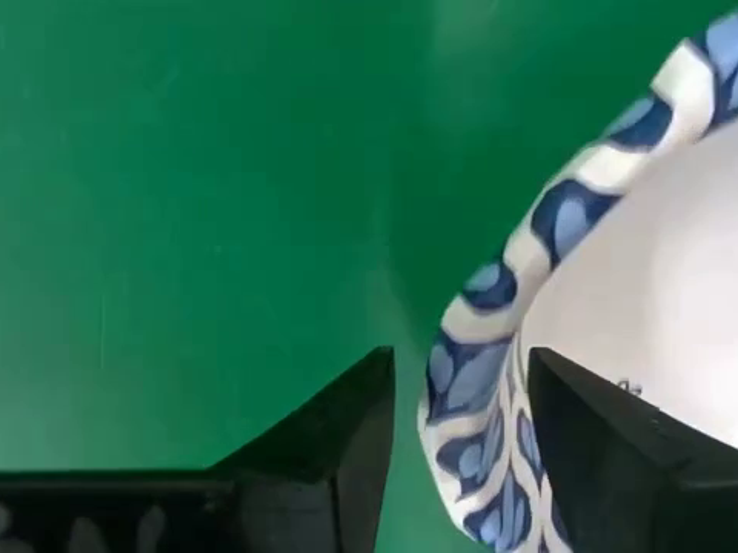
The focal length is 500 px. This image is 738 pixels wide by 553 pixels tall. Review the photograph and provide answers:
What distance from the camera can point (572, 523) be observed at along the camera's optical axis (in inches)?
3.12

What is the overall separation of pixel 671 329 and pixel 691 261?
0.023m

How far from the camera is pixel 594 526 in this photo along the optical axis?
7.2 cm

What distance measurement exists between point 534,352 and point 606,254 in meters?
0.045

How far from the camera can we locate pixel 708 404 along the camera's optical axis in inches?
6.03

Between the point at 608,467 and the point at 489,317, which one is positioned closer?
the point at 608,467

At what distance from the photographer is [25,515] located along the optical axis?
0.038m

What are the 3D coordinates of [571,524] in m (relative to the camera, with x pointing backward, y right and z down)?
(-0.080, 0.034, 0.042)

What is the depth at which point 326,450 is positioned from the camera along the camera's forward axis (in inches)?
2.49

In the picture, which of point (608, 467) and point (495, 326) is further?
point (495, 326)

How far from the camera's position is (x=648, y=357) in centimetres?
14.4

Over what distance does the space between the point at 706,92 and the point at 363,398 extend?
7.4 centimetres

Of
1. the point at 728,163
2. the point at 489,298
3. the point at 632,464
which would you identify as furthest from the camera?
the point at 728,163

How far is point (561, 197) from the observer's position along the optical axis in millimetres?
81

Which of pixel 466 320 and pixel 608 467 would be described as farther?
pixel 466 320

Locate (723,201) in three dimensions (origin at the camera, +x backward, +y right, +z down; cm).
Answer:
(-12.3, 9.4, -2.0)

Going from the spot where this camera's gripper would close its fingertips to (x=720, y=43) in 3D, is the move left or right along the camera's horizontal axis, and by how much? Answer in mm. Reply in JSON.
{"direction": "right", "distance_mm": 36}

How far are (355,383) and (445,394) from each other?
20 mm

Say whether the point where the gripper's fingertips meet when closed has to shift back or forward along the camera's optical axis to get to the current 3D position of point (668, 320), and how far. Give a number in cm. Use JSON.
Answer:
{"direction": "forward", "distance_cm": 3.3}

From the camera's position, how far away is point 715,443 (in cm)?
6.0

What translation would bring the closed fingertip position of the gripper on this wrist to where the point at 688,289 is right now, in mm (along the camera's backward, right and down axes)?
(-29, 73, -16)

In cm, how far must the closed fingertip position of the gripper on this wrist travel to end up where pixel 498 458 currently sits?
2.5

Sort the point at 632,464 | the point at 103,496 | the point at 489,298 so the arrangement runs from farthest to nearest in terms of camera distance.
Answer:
the point at 489,298 → the point at 632,464 → the point at 103,496

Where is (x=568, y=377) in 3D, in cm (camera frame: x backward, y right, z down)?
(-8.5, 3.5, 1.8)

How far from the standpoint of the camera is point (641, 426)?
65 millimetres

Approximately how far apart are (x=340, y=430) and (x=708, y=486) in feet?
0.144
